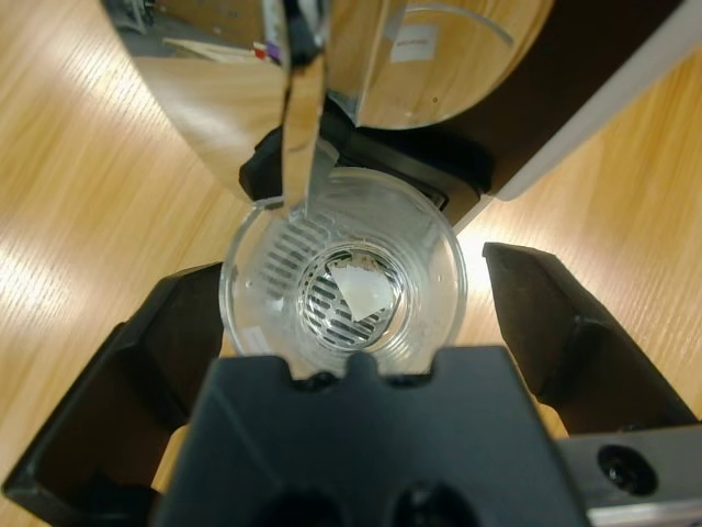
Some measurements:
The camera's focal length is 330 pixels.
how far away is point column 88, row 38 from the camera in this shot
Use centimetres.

23.0 cm

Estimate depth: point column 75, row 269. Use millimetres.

211 mm

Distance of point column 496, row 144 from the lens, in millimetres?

73 mm

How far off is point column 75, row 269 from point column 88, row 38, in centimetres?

17.2 cm

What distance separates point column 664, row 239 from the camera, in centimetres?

20.3 cm

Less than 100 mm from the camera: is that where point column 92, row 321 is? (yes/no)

no

